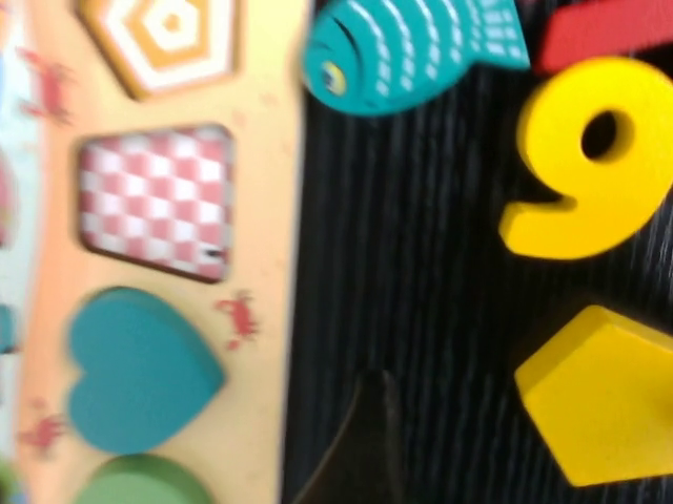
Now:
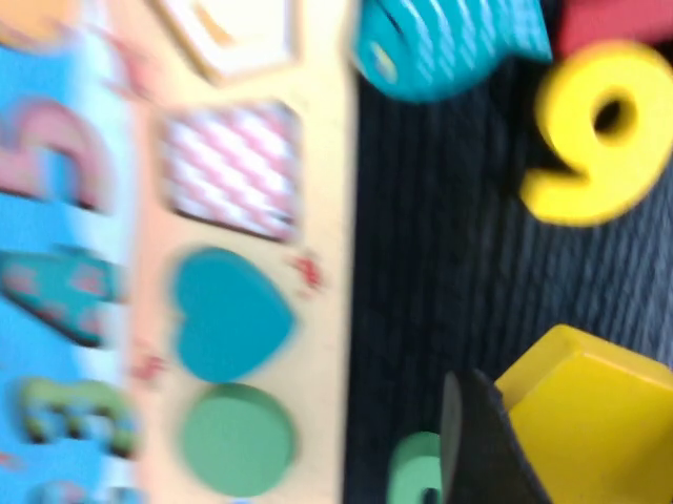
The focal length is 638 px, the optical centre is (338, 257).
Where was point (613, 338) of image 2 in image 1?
hidden
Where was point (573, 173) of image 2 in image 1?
[559, 201]
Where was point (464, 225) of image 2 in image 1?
[429, 261]
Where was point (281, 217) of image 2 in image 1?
[209, 252]
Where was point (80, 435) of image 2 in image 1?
out of view
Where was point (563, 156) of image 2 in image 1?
[545, 180]
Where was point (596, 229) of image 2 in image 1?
[591, 266]
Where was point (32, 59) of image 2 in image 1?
out of view
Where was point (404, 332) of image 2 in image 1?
[361, 392]
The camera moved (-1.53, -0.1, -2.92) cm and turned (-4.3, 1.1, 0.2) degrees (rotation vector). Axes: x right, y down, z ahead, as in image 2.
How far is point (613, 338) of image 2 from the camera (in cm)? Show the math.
In image 1: hidden, so can't triangulate
Depth: about 16.5 cm
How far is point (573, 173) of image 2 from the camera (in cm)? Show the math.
In image 1: (559, 201)
Lens distortion: small
Without the rotation = (559, 201) rotated by (4.3, -1.1, -0.2) degrees = (547, 152)
Parallax in x = 547 - 573 = -26 px
Pixels from centre = 547 - 338 = 209 px
Depth = (focal length * move right - pixels from centre * move ahead) / parallax = (638 * (-1.53) - 209 * (-2.92)) / (-26) = (-976.14 - (-610.28)) / (-26) = -365.86 / (-26) = 14.1 cm
